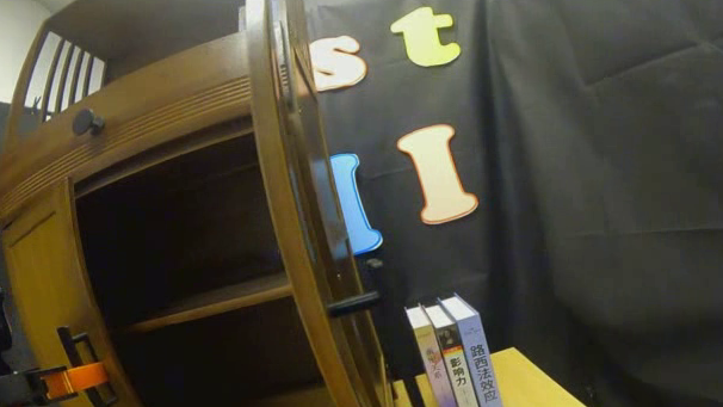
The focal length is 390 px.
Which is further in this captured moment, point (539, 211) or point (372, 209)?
point (372, 209)

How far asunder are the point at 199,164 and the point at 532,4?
92.3 centimetres

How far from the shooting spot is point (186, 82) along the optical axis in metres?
0.386

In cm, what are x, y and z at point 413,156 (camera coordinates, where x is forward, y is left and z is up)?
(111.7, -14.8, 15.7)

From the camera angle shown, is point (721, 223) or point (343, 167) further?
point (343, 167)

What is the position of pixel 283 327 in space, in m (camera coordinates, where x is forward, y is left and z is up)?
(0.688, 0.159, -0.259)

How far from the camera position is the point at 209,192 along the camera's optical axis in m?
0.648

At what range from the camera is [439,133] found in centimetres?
111.7

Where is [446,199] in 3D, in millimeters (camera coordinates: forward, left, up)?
(1091, -246, 14)

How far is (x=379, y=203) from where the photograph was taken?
3.651ft

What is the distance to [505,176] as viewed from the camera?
41.20 inches

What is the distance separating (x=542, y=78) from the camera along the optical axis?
2.671ft

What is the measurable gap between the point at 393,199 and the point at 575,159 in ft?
1.792

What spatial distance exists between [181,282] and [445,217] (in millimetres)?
739

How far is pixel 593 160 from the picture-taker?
0.639m

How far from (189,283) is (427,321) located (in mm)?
437

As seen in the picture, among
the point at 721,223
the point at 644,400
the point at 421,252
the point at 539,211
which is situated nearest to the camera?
the point at 721,223

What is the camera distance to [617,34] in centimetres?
53.5

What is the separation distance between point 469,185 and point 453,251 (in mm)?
224

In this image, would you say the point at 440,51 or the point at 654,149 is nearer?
the point at 654,149

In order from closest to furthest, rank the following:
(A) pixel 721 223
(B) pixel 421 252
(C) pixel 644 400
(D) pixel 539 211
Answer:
(A) pixel 721 223 → (C) pixel 644 400 → (D) pixel 539 211 → (B) pixel 421 252

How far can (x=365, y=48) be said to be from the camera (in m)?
1.186

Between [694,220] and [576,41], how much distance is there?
511 millimetres
